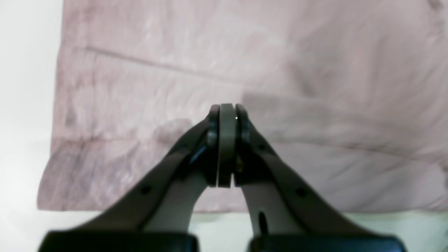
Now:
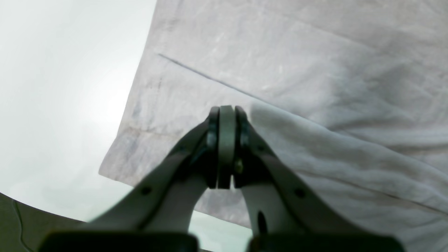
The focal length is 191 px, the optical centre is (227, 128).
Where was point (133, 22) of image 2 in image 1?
out of view
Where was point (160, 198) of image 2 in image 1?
on the gripper
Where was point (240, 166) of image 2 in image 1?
on the gripper
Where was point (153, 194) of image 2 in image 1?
on the gripper
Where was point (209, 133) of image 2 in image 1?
on the gripper
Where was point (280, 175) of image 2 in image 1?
on the gripper
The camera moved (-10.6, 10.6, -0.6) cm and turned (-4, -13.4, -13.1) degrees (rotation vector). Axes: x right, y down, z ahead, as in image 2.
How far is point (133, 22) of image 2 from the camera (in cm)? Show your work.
Same point in image 1: out of view, so can't triangulate
Depth ~ 19.2 cm
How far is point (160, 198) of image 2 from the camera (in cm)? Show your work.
Same point in image 1: it moves with the camera, so can't triangulate
Depth ~ 6.0 cm
